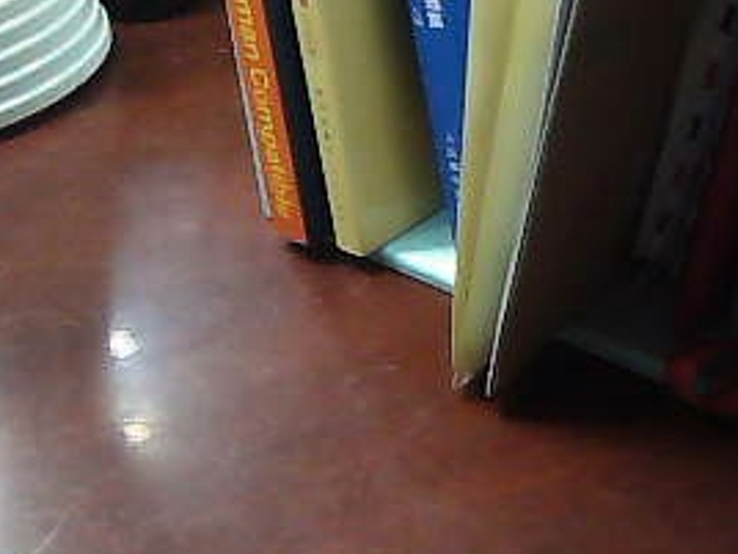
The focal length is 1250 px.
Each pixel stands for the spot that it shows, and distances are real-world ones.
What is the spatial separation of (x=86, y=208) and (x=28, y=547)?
17.2 centimetres

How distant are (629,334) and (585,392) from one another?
24 millimetres

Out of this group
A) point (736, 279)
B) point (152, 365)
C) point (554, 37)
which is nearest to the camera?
point (554, 37)

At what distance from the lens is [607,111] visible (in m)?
0.33

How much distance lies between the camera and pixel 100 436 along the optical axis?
1.331 ft

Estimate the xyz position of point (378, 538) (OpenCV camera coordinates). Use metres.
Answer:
(0.003, 0.072, 0.359)

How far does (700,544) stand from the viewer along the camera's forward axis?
341 mm

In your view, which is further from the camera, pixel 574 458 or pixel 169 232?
pixel 169 232

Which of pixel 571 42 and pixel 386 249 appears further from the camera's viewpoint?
pixel 386 249

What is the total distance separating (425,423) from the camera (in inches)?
15.44

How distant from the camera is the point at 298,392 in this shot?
41.1 centimetres

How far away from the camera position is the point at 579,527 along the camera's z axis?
0.35 meters

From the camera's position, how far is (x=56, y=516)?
381 mm

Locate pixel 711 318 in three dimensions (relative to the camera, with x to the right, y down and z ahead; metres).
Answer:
(0.106, 0.013, 0.380)

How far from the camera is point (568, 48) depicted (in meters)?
0.29

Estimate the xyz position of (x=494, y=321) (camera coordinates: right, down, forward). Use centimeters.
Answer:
(3.7, 1.3, 37.2)

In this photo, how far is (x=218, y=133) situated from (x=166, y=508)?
0.696 ft

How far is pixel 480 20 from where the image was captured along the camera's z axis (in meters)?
0.31

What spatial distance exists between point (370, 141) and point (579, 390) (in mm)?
113

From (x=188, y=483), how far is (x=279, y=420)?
34 mm

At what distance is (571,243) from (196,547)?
0.14m

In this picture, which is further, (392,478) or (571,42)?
(392,478)

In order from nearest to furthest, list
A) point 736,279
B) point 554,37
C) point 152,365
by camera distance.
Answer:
1. point 554,37
2. point 736,279
3. point 152,365
